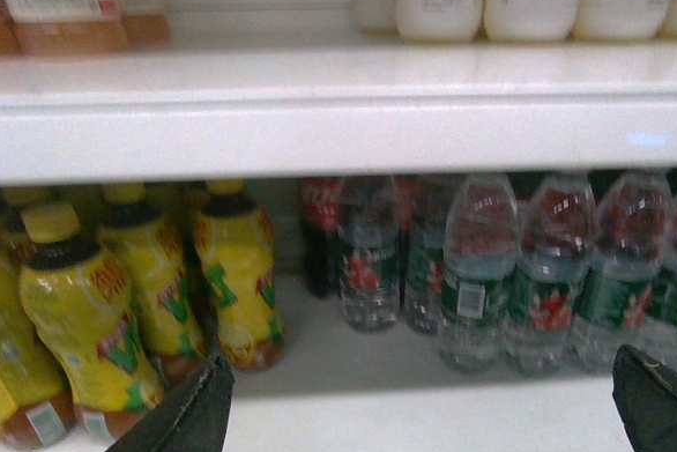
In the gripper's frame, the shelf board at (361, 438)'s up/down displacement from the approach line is 0.256 m down.
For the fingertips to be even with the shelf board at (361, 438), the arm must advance 0.195 m.
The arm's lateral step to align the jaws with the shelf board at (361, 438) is 0.020 m left.
